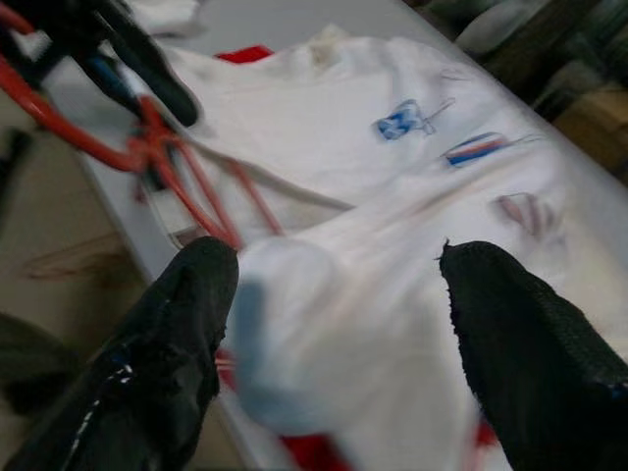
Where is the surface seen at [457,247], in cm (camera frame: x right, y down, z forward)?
(3.7, 0.4, 10.1)

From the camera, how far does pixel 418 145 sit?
30.6 centimetres

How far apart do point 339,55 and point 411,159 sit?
0.616 ft

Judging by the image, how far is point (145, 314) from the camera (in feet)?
0.215

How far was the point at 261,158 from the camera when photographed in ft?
0.955

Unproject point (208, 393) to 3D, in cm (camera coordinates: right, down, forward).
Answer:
(-2.0, 3.1, 7.6)

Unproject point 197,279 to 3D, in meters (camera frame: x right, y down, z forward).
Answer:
(-0.023, 0.010, 0.079)

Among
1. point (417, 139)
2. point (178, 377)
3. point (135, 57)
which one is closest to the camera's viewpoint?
point (178, 377)

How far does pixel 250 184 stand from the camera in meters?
0.278

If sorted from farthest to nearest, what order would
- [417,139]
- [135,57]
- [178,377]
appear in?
[417,139] > [135,57] > [178,377]

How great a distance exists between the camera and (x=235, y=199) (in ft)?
0.895

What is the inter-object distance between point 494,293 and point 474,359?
0.62 inches

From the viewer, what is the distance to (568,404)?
60 millimetres

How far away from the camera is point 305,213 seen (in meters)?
0.275

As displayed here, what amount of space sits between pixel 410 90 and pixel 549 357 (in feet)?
1.098

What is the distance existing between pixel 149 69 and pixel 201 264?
19.4 cm

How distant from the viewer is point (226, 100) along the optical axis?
330mm

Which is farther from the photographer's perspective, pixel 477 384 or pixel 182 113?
pixel 182 113

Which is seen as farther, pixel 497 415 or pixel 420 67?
pixel 420 67

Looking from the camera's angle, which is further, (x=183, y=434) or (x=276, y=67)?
(x=276, y=67)

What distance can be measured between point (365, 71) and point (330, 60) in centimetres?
4.8

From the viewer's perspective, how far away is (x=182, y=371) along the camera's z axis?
65mm
